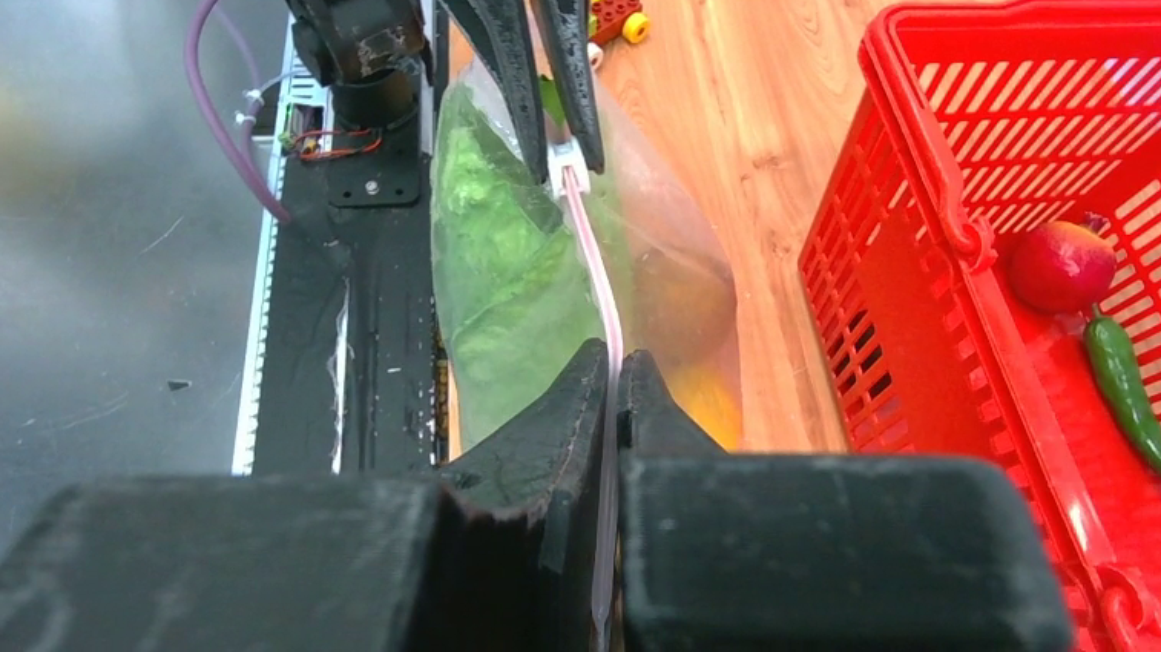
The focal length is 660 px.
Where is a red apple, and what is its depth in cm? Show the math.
Position in the image: (1063, 256)
Edges: (1058, 221), (1065, 311)
Size in the image = sqrt((1065 - 1058)^2 + (311 - 221)^2) = 90 px
Physical size: about 7.2 cm
Depth = focal length * physical size / size in the image = 660 * 7.2 / 90 = 52.8 cm
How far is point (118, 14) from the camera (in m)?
0.58
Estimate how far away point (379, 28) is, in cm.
45.0
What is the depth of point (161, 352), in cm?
45.4
